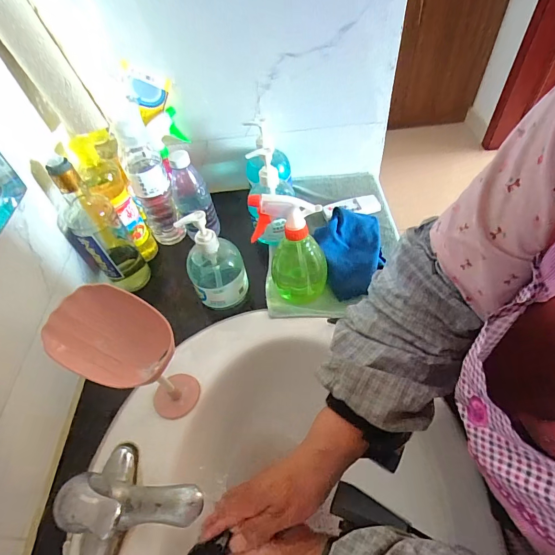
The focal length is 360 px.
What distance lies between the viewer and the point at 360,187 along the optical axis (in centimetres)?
72.9

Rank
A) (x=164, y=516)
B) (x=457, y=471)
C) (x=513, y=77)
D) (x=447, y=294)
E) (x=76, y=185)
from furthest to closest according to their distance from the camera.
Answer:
(x=513, y=77)
(x=76, y=185)
(x=457, y=471)
(x=164, y=516)
(x=447, y=294)

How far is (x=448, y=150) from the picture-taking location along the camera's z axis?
2088 mm

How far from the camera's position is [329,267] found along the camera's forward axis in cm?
55.6

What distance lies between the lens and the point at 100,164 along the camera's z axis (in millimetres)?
523

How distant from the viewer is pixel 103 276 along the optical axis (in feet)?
1.855

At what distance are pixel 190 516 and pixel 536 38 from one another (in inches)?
89.06

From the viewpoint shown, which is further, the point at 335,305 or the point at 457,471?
the point at 335,305

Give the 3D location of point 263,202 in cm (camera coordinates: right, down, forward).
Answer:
(-1.7, -9.2, 43.5)

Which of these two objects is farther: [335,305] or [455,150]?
[455,150]

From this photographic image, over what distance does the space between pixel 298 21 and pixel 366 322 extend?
1.311 feet

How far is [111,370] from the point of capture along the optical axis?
35.1cm

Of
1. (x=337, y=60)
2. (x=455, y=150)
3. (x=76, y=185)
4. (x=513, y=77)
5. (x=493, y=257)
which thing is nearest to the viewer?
(x=493, y=257)

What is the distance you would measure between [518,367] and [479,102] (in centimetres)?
234.0

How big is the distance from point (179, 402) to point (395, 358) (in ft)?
0.938

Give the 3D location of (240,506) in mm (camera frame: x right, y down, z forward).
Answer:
(-36, 223, 347)

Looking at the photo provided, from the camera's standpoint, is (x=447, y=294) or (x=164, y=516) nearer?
(x=447, y=294)

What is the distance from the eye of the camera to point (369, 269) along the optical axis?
0.558 meters

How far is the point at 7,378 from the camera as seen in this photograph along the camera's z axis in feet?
1.457

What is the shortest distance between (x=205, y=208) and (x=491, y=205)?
462 millimetres

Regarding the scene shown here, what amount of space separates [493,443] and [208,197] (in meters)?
0.513

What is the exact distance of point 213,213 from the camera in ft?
2.083

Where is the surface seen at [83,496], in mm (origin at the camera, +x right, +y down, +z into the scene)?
(-176, 199, 324)
